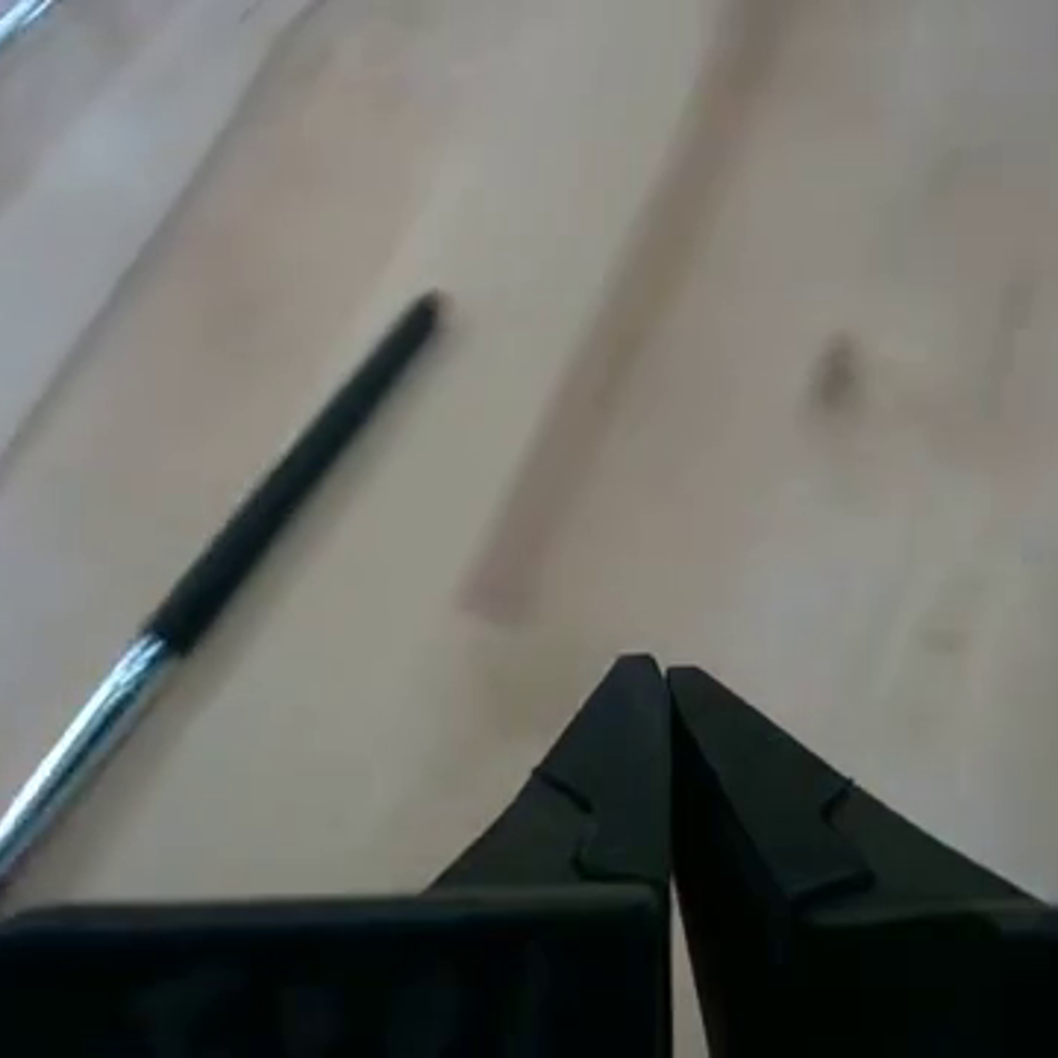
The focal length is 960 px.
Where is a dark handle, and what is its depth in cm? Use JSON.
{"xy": [183, 618], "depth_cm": 15.6}
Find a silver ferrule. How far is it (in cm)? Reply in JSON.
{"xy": [98, 730], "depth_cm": 14.9}
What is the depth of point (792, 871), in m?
0.063
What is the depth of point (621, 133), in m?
0.208
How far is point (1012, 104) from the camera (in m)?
0.208
